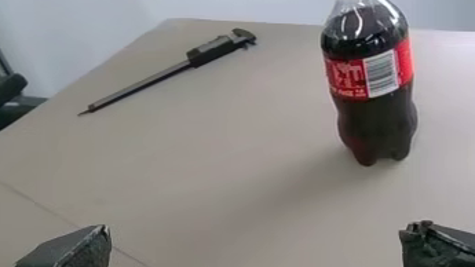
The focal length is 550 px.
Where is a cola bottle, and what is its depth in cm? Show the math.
Location: (365, 37)
Endpoints: (325, 63), (410, 50)
Size in pixels = sqrt((410 - 325)**2 + (63 - 50)**2) = 86 px
True size ~ 5.6 cm
Depth = focal length * true size / size in pixels = 550 * 5.6 / 86 = 35.8 cm
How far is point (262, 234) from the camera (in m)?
0.399
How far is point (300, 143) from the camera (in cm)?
46.8
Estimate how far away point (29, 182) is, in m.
0.584
